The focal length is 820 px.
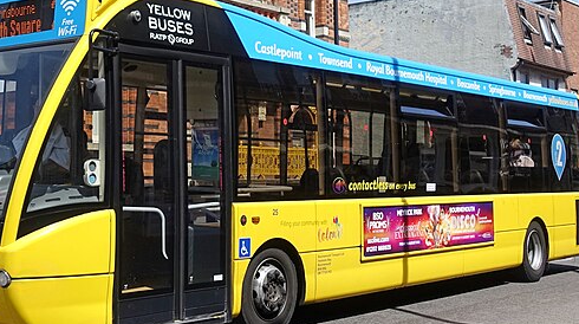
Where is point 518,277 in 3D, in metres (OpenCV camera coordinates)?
(3.54, 1.78, 12.99)

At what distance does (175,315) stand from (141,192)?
3.63ft

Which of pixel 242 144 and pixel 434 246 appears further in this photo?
pixel 434 246

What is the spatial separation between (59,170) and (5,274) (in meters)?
0.90

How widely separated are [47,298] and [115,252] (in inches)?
26.9

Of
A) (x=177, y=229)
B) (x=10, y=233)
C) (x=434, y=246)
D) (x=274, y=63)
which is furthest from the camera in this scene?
(x=434, y=246)

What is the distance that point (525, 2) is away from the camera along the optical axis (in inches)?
1542

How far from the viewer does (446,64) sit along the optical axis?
39.6 m

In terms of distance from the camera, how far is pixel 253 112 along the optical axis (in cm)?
809

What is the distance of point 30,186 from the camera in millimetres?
6128

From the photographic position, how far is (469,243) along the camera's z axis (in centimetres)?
1126

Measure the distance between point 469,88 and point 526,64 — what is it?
90.2 feet

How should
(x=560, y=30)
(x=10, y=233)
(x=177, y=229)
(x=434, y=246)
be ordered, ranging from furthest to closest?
(x=560, y=30)
(x=434, y=246)
(x=177, y=229)
(x=10, y=233)

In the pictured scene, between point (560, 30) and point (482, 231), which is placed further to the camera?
point (560, 30)

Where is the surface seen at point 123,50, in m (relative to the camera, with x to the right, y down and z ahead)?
(-1.40, -0.94, 6.87)

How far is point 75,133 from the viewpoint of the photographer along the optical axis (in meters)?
6.44

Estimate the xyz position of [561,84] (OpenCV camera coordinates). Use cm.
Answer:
(1364, -389, 4199)

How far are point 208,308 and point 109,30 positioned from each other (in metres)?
2.59

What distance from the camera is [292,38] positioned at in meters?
8.76

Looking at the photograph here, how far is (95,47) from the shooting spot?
6594 mm

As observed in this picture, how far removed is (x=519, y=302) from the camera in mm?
10836

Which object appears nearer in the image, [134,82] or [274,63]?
[134,82]

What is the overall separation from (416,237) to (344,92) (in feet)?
7.03
